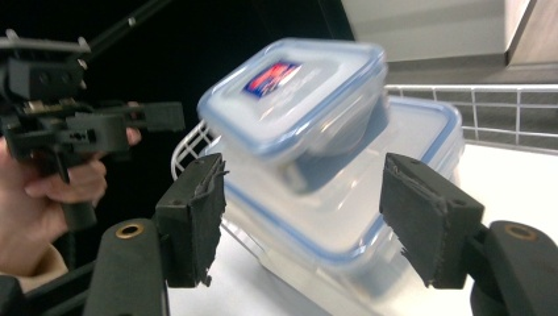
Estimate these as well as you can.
* **the surface at (475,236) to the surface at (19,75) dist (cm):** 30.9
* **lens-to-surface at (437,279) distance (cm):** 7.2
* **camera-to-large box @ (367,198) distance (cm):** 15.6
* **the surface at (475,236) camera range (cm):** 6.9
* **camera-to-surface at (499,48) distance (cm):** 133.7
* **camera range to the surface at (19,75) (cm):** 22.5
